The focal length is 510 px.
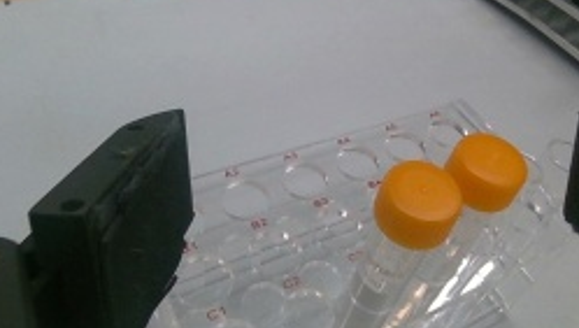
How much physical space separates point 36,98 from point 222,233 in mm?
185

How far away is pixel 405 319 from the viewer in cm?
16.0

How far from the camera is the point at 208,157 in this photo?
28.3 centimetres

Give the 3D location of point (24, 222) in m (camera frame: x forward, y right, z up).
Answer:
(0.244, -0.122, -0.026)

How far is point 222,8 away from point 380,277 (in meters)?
0.29

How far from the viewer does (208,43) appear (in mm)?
351

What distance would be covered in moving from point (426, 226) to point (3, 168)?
0.740 ft

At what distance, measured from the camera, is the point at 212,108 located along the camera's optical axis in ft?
1.02

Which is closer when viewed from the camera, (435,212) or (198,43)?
(435,212)

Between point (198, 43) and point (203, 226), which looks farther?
point (198, 43)

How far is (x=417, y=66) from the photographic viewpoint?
14.37 inches

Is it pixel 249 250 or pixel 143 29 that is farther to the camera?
pixel 143 29

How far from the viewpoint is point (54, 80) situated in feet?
1.01

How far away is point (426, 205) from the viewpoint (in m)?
0.12

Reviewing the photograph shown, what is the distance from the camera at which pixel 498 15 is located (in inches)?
16.97

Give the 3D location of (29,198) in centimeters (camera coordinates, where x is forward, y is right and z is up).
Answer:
(25.2, -12.4, -1.6)

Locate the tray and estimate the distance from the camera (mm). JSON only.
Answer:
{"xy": [277, 238], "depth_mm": 172}

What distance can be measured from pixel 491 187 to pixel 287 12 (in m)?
0.29
